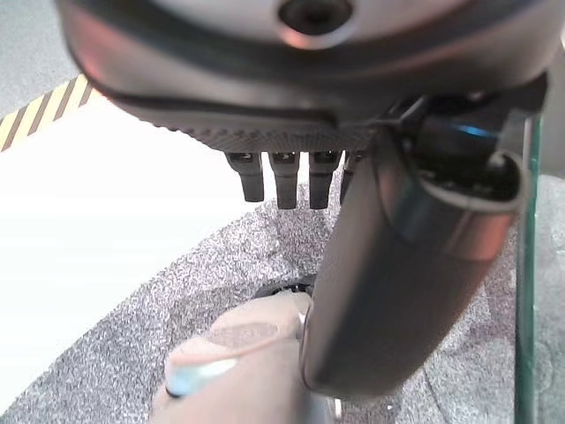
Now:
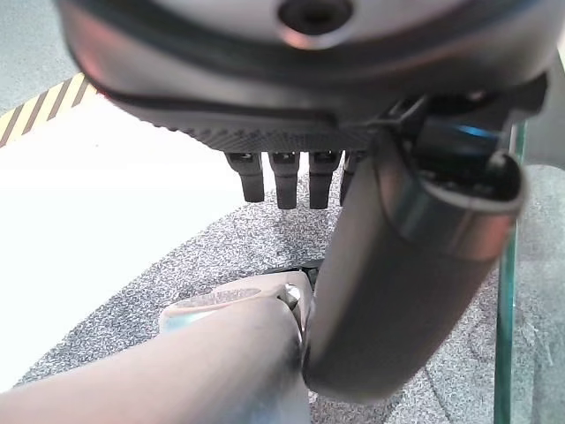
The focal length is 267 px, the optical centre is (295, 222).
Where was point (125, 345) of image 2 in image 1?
[115, 371]
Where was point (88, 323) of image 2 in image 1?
[76, 349]
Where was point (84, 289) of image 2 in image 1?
[70, 313]
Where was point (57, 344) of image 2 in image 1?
[44, 372]
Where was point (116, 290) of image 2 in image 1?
[105, 313]
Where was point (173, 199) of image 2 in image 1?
[162, 215]
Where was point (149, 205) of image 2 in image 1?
[137, 222]
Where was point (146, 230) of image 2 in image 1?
[135, 249]
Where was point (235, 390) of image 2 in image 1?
out of view
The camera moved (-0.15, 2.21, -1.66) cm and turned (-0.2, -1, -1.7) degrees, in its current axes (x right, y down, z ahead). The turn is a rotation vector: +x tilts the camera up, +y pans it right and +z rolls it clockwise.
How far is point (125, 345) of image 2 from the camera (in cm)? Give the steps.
Match in image 1: (115, 371)
Lens distortion: small
Without the rotation = (115, 371) rotated by (0.2, 1, 1.7) degrees = (118, 363)
Shift in y = 363 - 345 = 18 px
Pixels from centre = 363 - 222 = 141 px
Depth = (focal length * move down - pixels from centre * move ahead) / shift = (267 * 2.21 - 141 * (-1.66)) / 18 = (590.07 - (-234.06)) / 18 = 824.13 / 18 = 45.8 cm
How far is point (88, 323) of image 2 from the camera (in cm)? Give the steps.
Match in image 1: (76, 349)
Lens distortion: small
Without the rotation = (76, 349) rotated by (0.2, 1, 1.7) degrees = (80, 340)
Shift in y = 340 - 323 = 17 px
Pixels from centre = 340 - 222 = 118 px
Depth = (focal length * move down - pixels from centre * move ahead) / shift = (267 * 2.21 - 118 * (-1.66)) / 17 = (590.07 - (-195.88)) / 17 = 785.95 / 17 = 46.2 cm
